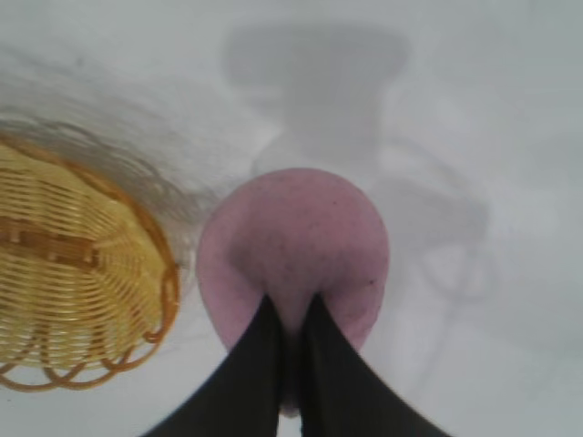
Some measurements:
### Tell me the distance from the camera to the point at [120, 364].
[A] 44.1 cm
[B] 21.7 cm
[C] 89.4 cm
[B] 21.7 cm

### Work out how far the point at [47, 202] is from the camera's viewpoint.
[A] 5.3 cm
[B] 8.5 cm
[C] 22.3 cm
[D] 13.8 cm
[C] 22.3 cm

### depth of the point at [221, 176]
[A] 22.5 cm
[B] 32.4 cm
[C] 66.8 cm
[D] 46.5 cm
[A] 22.5 cm

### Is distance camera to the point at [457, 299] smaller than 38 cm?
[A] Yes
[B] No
[A] Yes

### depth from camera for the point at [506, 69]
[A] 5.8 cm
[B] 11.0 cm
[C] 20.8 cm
[C] 20.8 cm

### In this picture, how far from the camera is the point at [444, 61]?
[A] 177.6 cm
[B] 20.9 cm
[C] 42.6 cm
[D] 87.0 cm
[B] 20.9 cm

